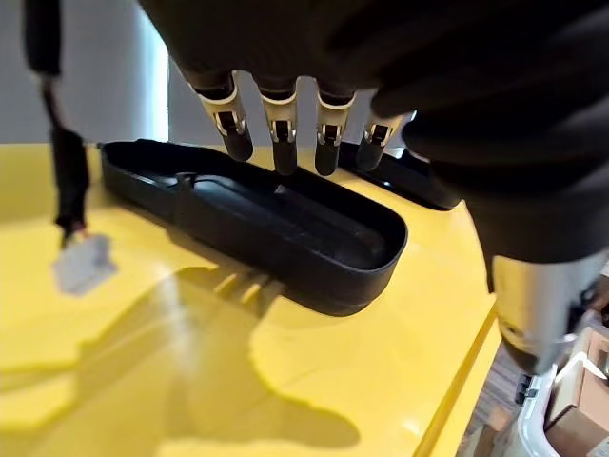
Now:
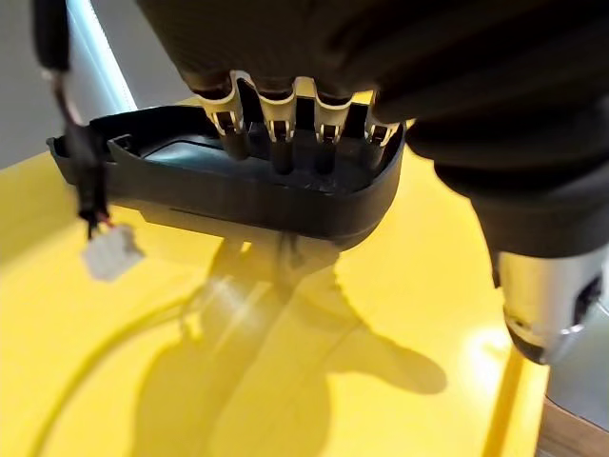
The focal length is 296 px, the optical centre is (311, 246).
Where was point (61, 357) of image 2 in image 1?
[33, 308]
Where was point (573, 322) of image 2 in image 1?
on the gripper
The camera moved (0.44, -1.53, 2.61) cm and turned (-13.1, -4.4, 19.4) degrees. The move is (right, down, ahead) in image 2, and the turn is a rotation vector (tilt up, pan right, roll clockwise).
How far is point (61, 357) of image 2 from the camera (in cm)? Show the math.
In image 1: (33, 308)
Lens distortion: small
Corrected for the turn = (33, 308) rotated by (13.1, 4.4, -19.4) degrees = (106, 314)
Shift in x = 106 - 61 = 45 px
Pixels from centre = 106 - 311 = -205 px
Depth = (focal length * move right - pixels from centre * move ahead) / shift = (296 * 0.44 - (-205) * 2.61) / 45 = (130.24 - (-535.05)) / 45 = 665.29 / 45 = 14.8 cm
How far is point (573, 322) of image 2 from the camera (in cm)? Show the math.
In image 1: it moves with the camera, so can't triangulate
Estimated depth: about 8.0 cm
